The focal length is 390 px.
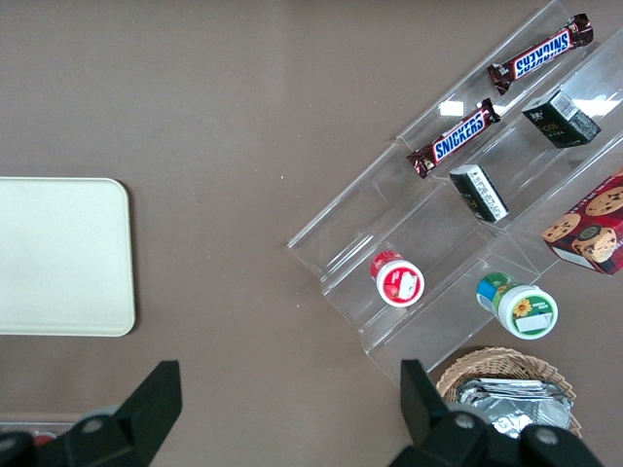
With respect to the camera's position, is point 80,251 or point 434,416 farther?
point 80,251

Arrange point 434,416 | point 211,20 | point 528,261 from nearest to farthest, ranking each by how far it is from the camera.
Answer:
point 434,416, point 528,261, point 211,20

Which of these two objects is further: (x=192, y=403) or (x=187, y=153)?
(x=192, y=403)

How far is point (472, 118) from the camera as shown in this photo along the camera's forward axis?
48.3 centimetres

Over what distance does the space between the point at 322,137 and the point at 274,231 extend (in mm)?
161

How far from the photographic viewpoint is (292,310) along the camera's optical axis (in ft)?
2.041

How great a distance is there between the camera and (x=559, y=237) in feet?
1.383

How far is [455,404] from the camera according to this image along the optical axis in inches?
23.66

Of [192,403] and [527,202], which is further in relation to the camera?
[192,403]

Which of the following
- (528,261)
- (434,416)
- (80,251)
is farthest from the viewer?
(80,251)

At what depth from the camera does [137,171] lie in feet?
1.959

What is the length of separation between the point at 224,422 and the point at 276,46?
2.000 ft

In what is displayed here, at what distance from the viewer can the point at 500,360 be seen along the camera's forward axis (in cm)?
60.8

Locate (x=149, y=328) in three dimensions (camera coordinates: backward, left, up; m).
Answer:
(-0.635, 0.275, -0.160)

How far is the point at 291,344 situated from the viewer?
631mm

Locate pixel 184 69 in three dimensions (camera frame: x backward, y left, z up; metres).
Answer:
(-0.574, 0.196, 0.238)

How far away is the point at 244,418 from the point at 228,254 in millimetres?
284

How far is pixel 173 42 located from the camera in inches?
22.39

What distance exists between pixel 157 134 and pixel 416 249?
0.434 meters

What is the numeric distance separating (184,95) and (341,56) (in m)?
0.239

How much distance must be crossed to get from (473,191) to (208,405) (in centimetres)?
53.9

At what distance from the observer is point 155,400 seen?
0.119 m

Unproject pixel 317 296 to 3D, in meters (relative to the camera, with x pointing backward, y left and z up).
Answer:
(-0.619, -0.001, -0.105)
